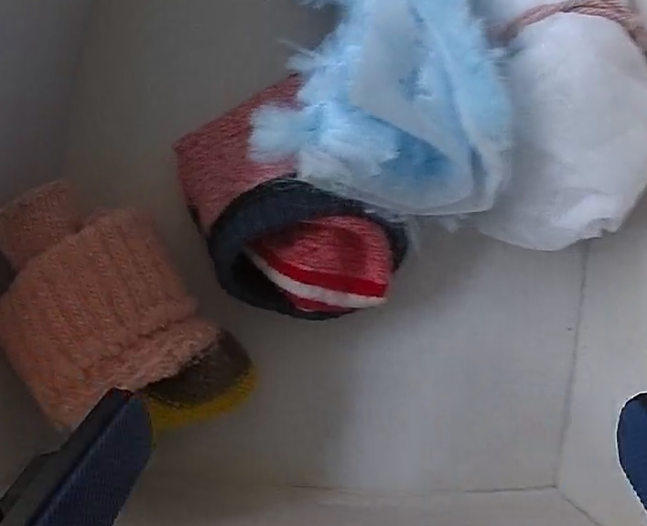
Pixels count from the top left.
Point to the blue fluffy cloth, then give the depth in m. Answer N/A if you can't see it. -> (415, 66), 0.125 meters
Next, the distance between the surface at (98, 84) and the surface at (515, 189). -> 0.140 meters
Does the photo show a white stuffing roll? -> yes
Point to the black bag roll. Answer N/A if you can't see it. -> N/A
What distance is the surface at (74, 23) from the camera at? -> 0.166 meters
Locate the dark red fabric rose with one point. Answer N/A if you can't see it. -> N/A
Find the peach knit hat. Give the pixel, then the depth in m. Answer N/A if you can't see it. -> (94, 313), 0.131 meters
